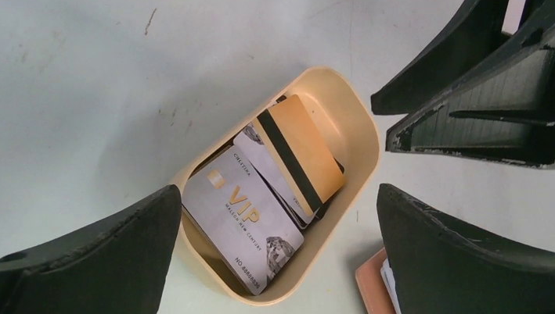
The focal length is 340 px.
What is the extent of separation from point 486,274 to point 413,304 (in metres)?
0.05

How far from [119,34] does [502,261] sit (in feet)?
0.80

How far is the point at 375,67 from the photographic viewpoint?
1.269 ft

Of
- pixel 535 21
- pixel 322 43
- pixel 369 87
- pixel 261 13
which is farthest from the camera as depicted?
pixel 369 87

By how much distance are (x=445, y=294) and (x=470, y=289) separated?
0.01 metres

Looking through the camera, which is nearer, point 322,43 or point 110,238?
point 110,238

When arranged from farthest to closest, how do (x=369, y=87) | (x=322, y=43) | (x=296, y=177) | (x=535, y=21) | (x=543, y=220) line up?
1. (x=543, y=220)
2. (x=369, y=87)
3. (x=322, y=43)
4. (x=296, y=177)
5. (x=535, y=21)

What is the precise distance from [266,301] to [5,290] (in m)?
0.16

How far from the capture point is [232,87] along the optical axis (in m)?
0.27

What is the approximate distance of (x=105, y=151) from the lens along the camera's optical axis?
0.21m

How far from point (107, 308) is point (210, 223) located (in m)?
0.12

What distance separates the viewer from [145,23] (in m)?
0.24

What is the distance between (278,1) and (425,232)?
0.28 m

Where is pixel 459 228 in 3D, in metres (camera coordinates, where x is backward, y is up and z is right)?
(-0.093, -0.020, 0.051)

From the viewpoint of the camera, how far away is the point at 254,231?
22.3cm

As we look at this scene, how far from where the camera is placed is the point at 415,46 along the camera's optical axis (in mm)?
449

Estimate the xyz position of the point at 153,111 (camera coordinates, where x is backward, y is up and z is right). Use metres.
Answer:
(-0.229, 0.031, -0.085)

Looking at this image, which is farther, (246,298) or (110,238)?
(246,298)

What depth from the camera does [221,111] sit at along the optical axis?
259 mm

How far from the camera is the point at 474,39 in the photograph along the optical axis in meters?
0.21

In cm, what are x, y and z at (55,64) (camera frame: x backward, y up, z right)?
(-20.2, 5.6, -13.3)

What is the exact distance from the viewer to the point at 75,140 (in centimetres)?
19.9
